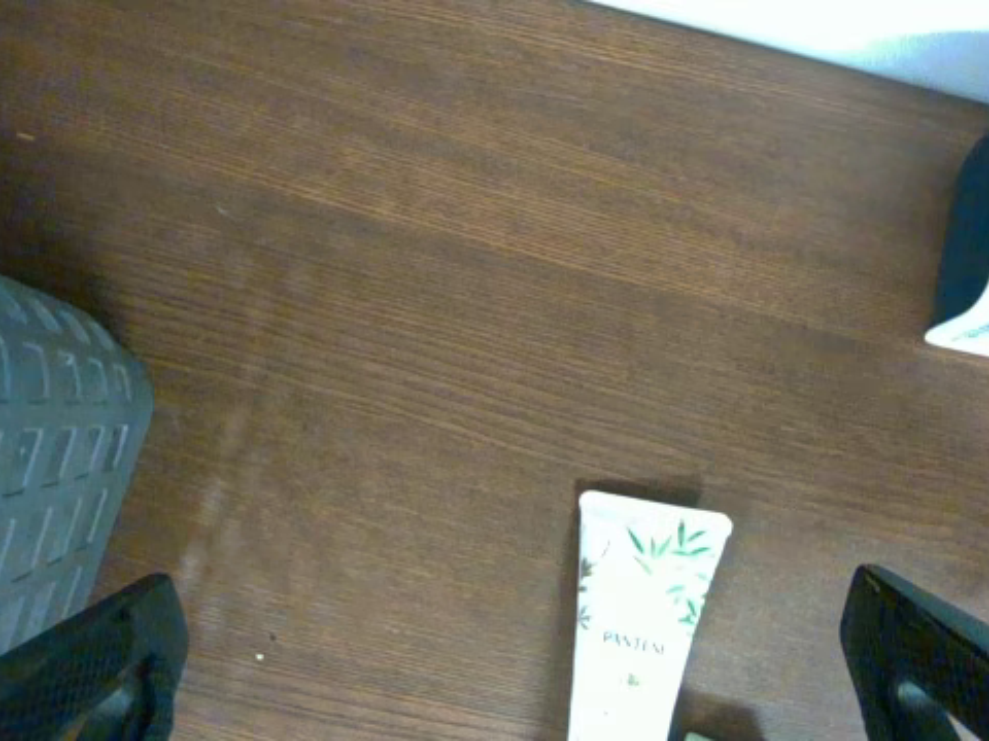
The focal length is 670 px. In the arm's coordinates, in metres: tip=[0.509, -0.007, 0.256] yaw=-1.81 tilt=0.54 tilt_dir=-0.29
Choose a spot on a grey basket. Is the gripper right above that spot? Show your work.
Grey basket: pixel (3, 387)
Where the gripper would land: (501, 477)
Error right in the picture ~ -0.163 m
Error up in the picture ~ 0.036 m
Picture right, in the arm's axes = (cos(yaw), sin(yaw)) = (cos(-1.81), sin(-1.81)) = (-0.237, -0.972)
Picture up, in the arm's axes = (-sin(yaw), cos(yaw)) = (0.972, -0.237)
Move = error right * picture right + error up * picture up = -0.163 * (-0.237, -0.972) + 0.036 * (0.972, -0.237) = (0.074, 0.150) m
Goal = tip + move = (0.509, -0.007) + (0.074, 0.150) = (0.583, 0.143) m
Distance to move = sqrt(0.074**2 + 0.150**2) = 0.167 m
Lined up (within 0.02 m)? 0.167 >= 0.02, so no
